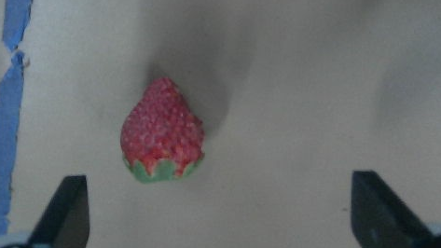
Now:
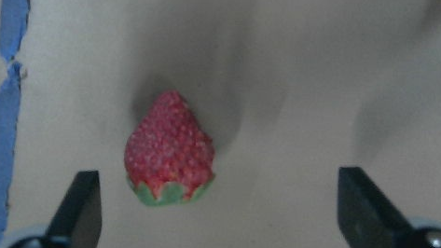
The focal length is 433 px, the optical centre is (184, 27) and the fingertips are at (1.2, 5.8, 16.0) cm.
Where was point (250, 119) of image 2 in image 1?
[238, 103]
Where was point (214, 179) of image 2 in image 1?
[204, 157]
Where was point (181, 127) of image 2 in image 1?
[173, 109]
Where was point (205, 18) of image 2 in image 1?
[194, 8]
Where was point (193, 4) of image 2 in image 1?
out of view
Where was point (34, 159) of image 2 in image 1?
[36, 144]
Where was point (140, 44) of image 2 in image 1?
[134, 33]
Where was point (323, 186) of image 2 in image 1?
[307, 165]
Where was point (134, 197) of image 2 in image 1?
[130, 174]
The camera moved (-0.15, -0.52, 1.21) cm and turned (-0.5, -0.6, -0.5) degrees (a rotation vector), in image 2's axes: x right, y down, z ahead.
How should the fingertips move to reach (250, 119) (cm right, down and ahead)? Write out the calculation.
Same point in image 1: (238, 103)
Lens distortion: small
Corrected for the turn = (238, 103) rotated by (0.5, 0.6, 0.5) degrees = (242, 100)
Disparity in y = 100 - 119 = -19 px
Pixels from centre = 100 - 27 = 73 px
Depth = (focal length * move down - pixels from centre * move ahead) / disparity = (433 * (-0.52) - 73 * 1.21) / (-19) = (-225.16 - 88.33) / (-19) = -313.49 / (-19) = 16.5 cm
Right of the camera = (x - centre x) * depth / focal length = (250 - 184) * 16.5 / 433 = 2.5 cm
Down from the camera = (y - centre y) * depth / focal length = (119 - 27) * 16.5 / 433 = 3.5 cm
From the fingertips = (right, down, depth) - fingertips = (2.5, 3.5, 16.5) - (1.2, 5.8, 16.0) = (1.3, -2.3, 0.5) cm
Would the fingertips close on that exact spot? no
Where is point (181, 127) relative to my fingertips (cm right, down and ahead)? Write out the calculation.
Same point in image 1: (173, 109)
Lens distortion: small
Corrected for the turn = (173, 109) rotated by (0.5, 0.6, 0.5) degrees = (177, 105)
Disparity in y = 105 - 127 = -22 px
Pixels from centre = 105 - 27 = 78 px
Depth = (focal length * move down - pixels from centre * move ahead) / disparity = (433 * (-0.52) - 78 * 1.21) / (-22) = (-225.16 - 94.38) / (-22) = -319.54 / (-22) = 14.5 cm
Right of the camera = (x - centre x) * depth / focal length = (181 - 184) * 14.5 / 433 = -0.1 cm
Down from the camera = (y - centre y) * depth / focal length = (127 - 27) * 14.5 / 433 = 3.3 cm
From the fingertips = (right, down, depth) - fingertips = (-0.1, 3.3, 14.5) - (1.2, 5.8, 16.0) = (-1.3, -2.5, -1.5) cm
Would the fingertips close on that exact spot? no
